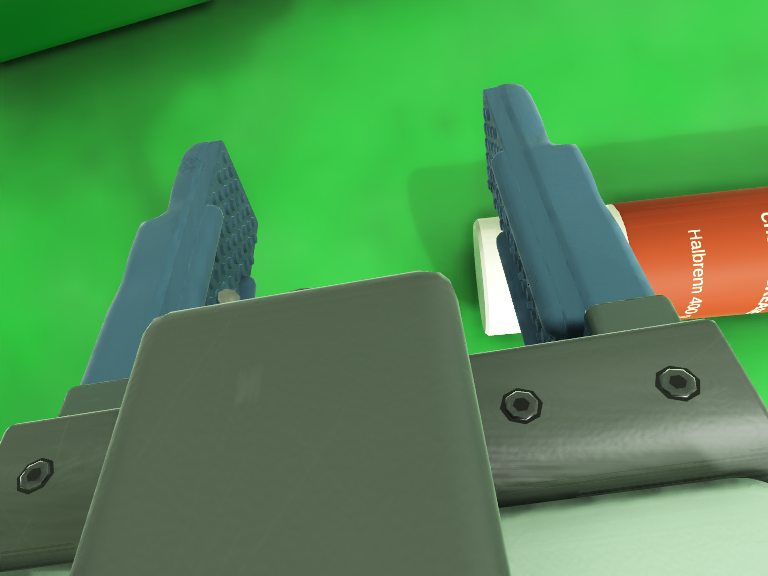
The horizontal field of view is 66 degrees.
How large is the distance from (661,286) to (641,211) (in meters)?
0.033

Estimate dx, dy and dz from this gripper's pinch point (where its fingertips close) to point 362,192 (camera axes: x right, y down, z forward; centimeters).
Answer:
(-0.5, -1.7, 15.5)

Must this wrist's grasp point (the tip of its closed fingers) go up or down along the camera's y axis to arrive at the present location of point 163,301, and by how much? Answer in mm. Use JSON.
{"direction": "down", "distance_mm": 36}

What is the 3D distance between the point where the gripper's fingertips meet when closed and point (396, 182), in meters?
0.156

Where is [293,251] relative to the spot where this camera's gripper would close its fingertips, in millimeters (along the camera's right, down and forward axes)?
(-42, 14, 157)

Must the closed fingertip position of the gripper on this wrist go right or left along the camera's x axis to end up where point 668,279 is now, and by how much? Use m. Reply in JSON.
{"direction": "right", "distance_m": 0.122}

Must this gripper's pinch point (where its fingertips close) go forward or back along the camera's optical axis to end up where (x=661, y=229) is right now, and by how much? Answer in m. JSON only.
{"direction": "forward", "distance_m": 0.088}

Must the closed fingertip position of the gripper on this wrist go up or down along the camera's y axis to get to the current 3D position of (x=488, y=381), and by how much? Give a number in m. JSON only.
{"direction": "down", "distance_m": 0.045}

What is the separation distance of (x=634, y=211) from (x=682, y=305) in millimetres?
44

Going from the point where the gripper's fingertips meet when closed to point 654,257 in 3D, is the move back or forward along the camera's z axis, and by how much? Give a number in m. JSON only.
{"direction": "forward", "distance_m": 0.085}

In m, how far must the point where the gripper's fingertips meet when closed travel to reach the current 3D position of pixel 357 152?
0.162

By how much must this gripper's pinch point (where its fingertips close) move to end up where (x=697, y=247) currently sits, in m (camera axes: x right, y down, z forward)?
(0.132, 0.017, 0.084)

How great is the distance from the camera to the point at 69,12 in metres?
0.306

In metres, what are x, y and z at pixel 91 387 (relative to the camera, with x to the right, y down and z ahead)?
(-0.047, 0.016, 0.095)

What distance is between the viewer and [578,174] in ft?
0.367

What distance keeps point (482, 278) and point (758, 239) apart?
11.0cm

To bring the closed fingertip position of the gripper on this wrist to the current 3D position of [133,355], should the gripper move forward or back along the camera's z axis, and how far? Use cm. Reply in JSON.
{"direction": "back", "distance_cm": 5.5}

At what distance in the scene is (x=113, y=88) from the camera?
0.328m

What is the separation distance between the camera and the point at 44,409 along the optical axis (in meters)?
0.321

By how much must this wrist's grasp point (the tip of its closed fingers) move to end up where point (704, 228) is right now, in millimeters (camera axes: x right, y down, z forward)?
(136, 9, 86)
